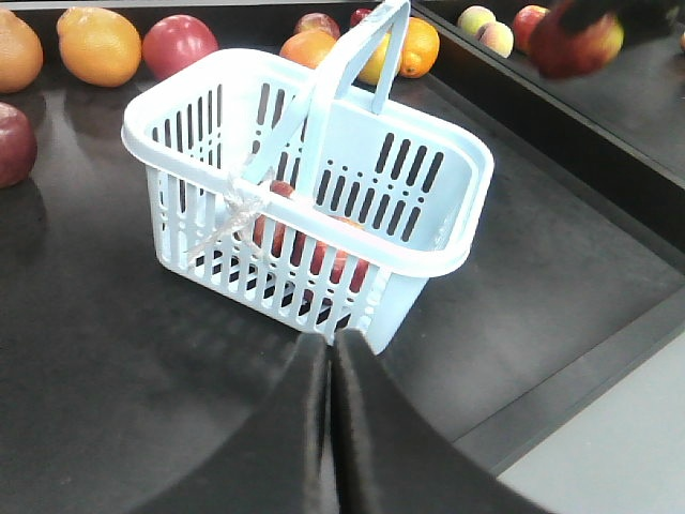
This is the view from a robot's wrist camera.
Which one is less deep in the scene, the surface at (507, 241) or the surface at (293, 444)? Answer in a sentence.

In the comparison between the surface at (507, 241) and the surface at (293, 444), the closer to the camera is the surface at (293, 444).

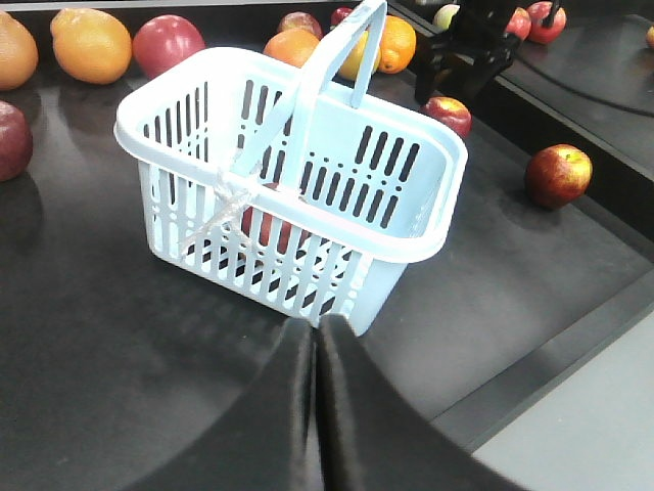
Which one is less deep in the scene, the surface at (165, 155) or the surface at (69, 293)? Answer in a sentence.

In the comparison between the surface at (165, 155) and the surface at (69, 293), the closer to the camera is the surface at (165, 155).

